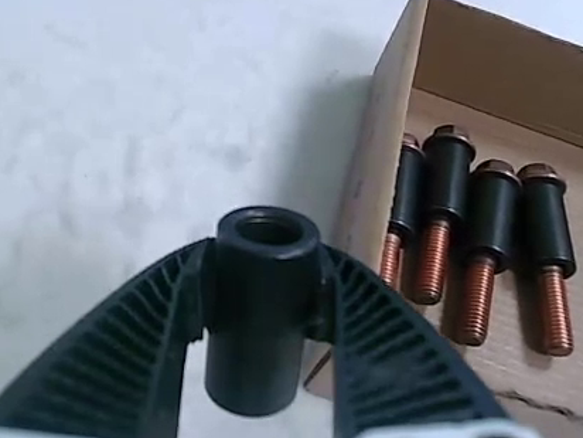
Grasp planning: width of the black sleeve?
Around 2.2 centimeters.
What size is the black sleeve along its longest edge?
Around 4.2 centimeters.
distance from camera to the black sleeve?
Around 12.2 centimeters.
